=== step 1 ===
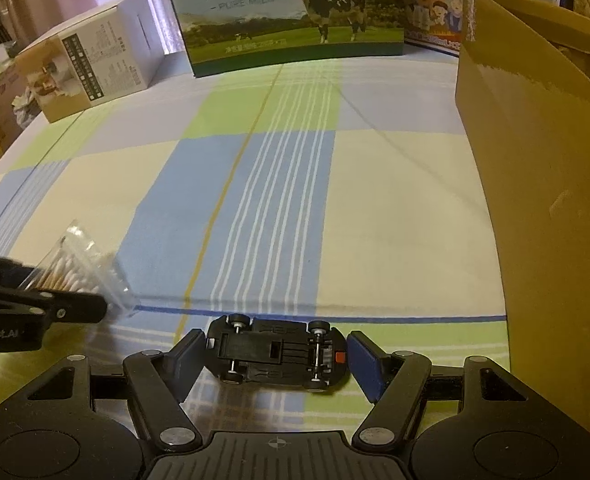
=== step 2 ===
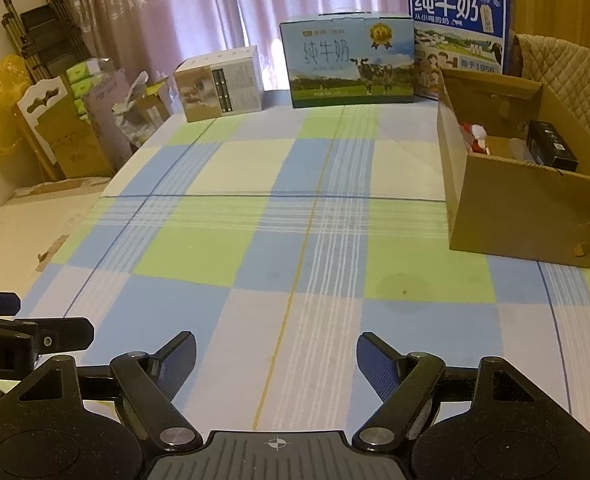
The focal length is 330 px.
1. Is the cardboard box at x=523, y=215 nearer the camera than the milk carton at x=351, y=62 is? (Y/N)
Y
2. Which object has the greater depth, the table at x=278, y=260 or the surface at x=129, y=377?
The table at x=278, y=260
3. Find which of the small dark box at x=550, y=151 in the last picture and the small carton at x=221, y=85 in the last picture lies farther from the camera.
The small carton
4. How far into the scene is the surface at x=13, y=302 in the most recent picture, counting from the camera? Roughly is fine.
20 cm
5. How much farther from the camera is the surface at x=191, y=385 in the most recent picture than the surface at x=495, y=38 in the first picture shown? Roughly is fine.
13 cm
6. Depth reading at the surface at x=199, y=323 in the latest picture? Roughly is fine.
35 cm
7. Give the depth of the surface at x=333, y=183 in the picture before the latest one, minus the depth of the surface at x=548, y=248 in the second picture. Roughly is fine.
-9 cm
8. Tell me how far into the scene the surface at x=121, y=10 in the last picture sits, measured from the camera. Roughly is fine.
138 cm
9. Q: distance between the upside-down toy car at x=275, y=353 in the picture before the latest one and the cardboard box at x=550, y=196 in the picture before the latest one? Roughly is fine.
14 cm
